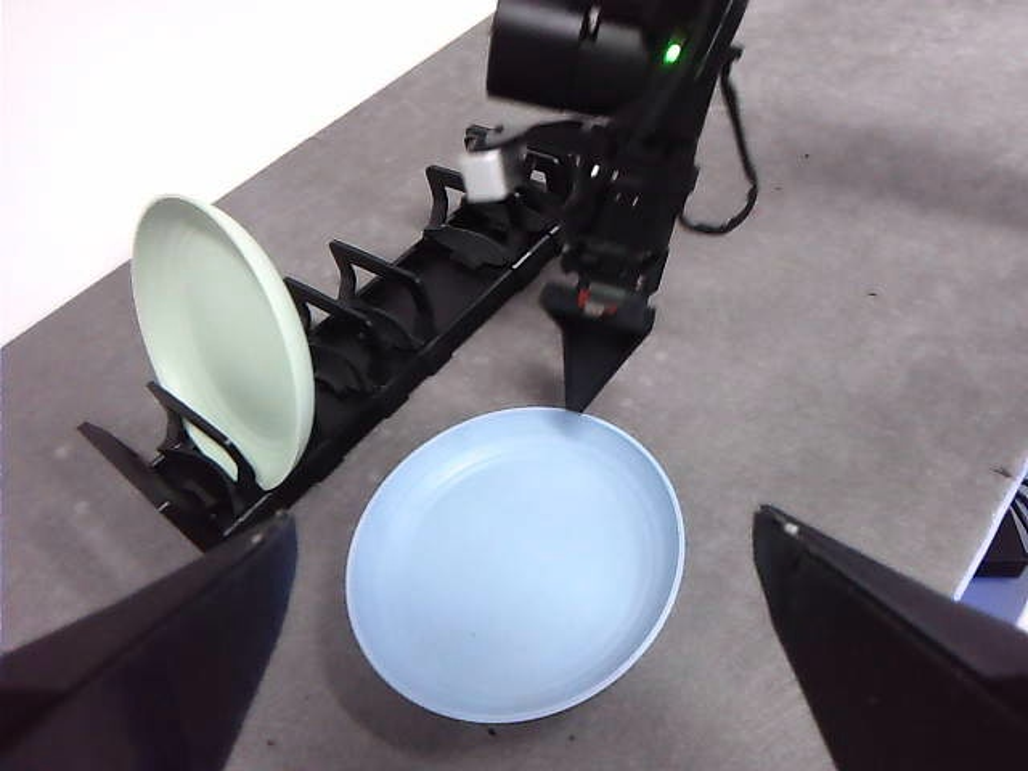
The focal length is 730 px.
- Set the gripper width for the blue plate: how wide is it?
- approximately 19.6 cm
